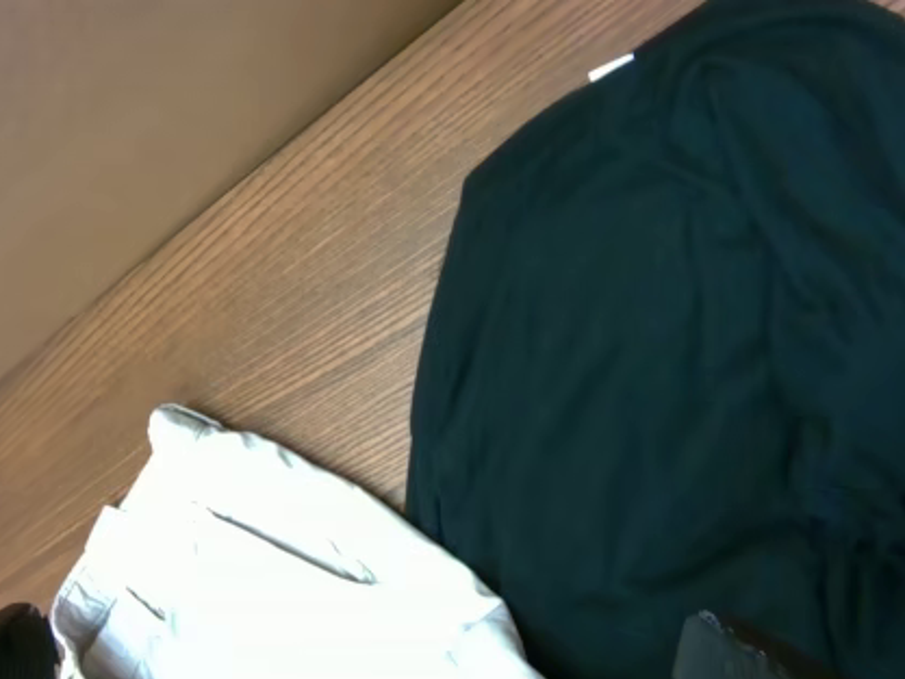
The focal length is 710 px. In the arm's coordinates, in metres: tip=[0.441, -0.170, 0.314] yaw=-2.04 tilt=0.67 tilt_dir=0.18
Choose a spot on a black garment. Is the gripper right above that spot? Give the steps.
Black garment: at (741, 419)
Spot straight below the gripper: (614, 505)
Error right in the picture ≈ 0.059 m
Error up in the picture ≈ 0.042 m
Picture right, in the arm's axes = (cos(yaw), sin(yaw)) = (cos(-2.04), sin(-2.04)) = (-0.452, -0.892)
Picture up, in the arm's axes = (-sin(yaw), cos(yaw)) = (0.892, -0.452)
Move = error right · picture right + error up · picture up = 0.059 · (-0.452, -0.892) + 0.042 · (0.892, -0.452) = (0.011, -0.072) m
Goal = tip + move = (0.441, -0.170) + (0.011, -0.072) = (0.452, -0.242) m
Length of the move = √(0.011² + (-0.072)²) = 0.073 m
Lined up (within 0.02 m)? 0.073 ≥ 0.02, so no
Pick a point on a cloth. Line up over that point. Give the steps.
Cloth: at (291, 649)
Spot straight below the gripper: (614, 505)
Error right in the picture ≈ -0.210 m
Error up in the picture ≈ -0.107 m
Picture right, in the arm's axes = (cos(yaw), sin(yaw)) = (cos(-2.04), sin(-2.04)) = (-0.452, -0.892)
Picture up, in the arm's axes = (-sin(yaw), cos(yaw)) = (0.892, -0.452)
Move = error right · picture right + error up · picture up = -0.210 · (-0.452, -0.892) + (-0.107) · (0.892, -0.452) = (-0.001, 0.236) m
Goal = tip + move = (0.441, -0.170) + (-0.001, 0.236) = (0.440, 0.066) m
Length of the move = √((-0.001)² + 0.236²) = 0.236 m
Already lined up (within 0.02 m)? 0.236 ≥ 0.02, so no
